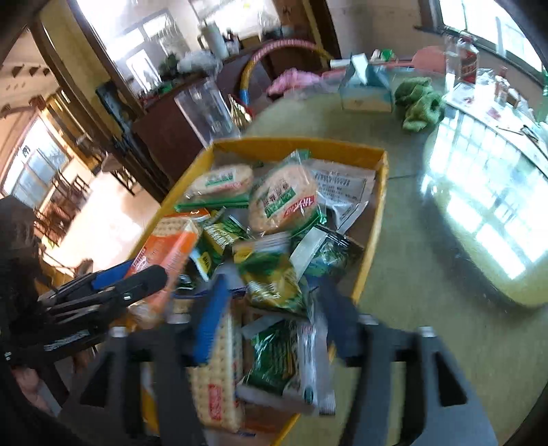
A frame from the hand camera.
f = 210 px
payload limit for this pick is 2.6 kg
**Question:** Tell me the distance from the camera to the spot seen at <428, 309>. Answer in centimeters.
**Answer:** 14.7 centimetres from the camera.

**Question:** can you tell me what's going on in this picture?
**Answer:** a dark gripper is held over a yellow-rimmed box full of packaged snacks on a shiny grey-green table, with cups and other bits behind it.

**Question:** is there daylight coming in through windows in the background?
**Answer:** yes, it is

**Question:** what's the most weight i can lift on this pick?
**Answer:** 2.6 kg

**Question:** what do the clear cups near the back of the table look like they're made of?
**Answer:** clear plastic or glass

**Question:** How much distance separates the camera from the green snack bag seen at <274, 357>? Answer in centimeters.
**Answer:** Approximately 11.2 centimetres.

